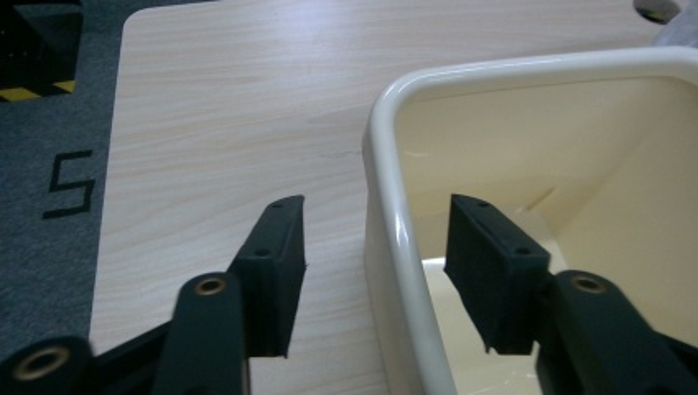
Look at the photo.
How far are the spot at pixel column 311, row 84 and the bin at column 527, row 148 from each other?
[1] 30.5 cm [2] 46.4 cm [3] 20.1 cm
3
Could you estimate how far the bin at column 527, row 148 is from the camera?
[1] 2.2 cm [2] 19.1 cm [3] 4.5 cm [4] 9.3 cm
2
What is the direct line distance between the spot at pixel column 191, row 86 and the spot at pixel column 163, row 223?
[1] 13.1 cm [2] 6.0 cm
1
